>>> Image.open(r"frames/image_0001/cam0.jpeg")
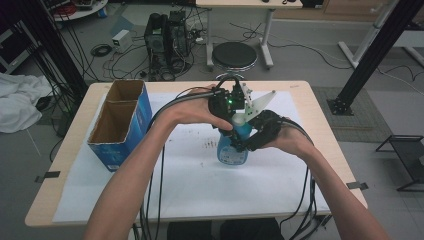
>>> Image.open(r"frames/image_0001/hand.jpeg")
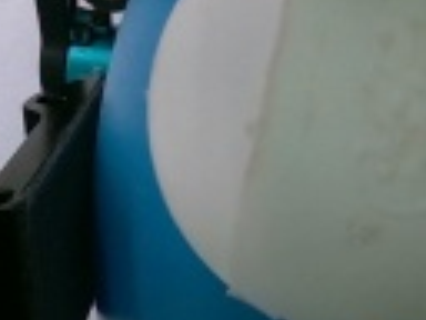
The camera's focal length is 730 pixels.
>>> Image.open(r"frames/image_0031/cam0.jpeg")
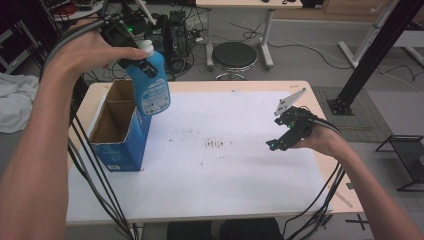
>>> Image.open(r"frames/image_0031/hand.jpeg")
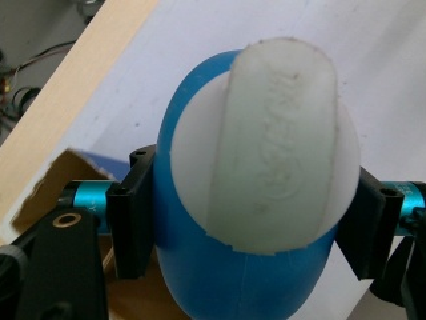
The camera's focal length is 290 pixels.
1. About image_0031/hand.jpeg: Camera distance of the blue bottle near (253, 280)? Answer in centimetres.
It's roughly 8.2 cm from the lens.
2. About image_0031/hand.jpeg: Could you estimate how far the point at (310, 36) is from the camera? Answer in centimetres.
About 43.5 cm.
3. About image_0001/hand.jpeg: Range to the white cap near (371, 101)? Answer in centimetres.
I'd estimate 5.8 cm.
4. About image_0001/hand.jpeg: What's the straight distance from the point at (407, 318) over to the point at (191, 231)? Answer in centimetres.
Looks like 2.1 cm.
